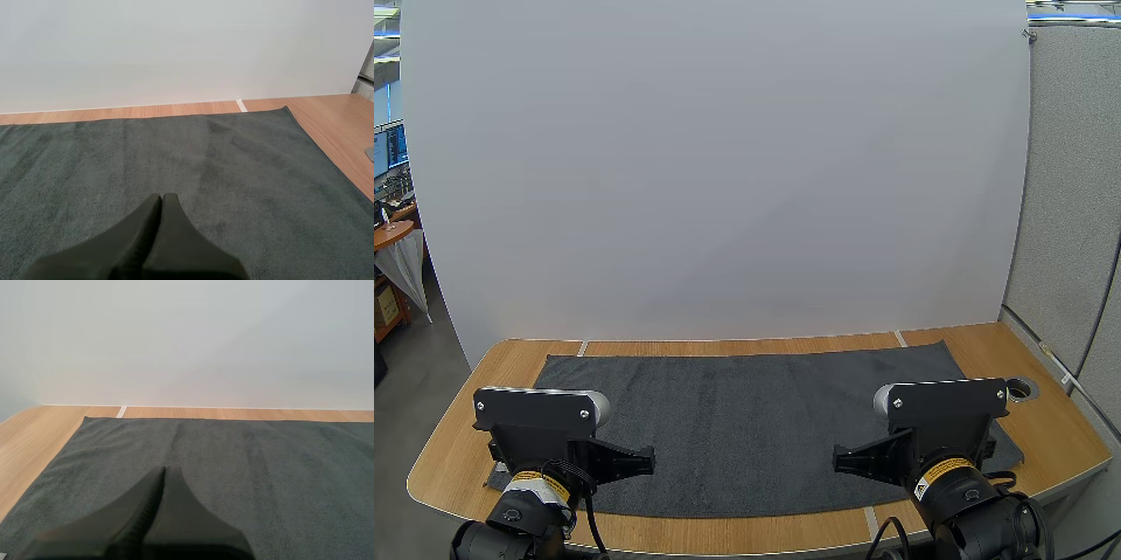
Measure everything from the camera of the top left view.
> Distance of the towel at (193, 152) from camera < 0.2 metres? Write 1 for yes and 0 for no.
0
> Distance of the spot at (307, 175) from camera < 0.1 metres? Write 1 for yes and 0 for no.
0
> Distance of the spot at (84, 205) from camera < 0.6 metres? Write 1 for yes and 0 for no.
1
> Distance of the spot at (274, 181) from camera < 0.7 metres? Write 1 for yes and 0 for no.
1
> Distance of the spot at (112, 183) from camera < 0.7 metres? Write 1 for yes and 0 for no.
1
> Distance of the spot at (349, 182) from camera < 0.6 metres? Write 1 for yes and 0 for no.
1
